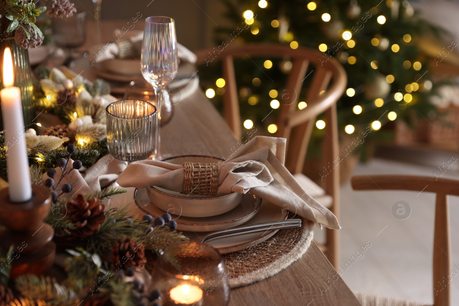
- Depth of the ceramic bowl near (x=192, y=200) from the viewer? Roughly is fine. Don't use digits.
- Forty-four inches.
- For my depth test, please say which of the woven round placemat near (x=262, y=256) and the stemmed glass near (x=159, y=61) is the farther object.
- The stemmed glass.
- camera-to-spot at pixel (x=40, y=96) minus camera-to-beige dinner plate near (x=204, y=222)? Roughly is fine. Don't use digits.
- Fifteen inches.
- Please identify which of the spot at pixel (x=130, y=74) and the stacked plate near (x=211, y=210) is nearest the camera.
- The stacked plate near (x=211, y=210).
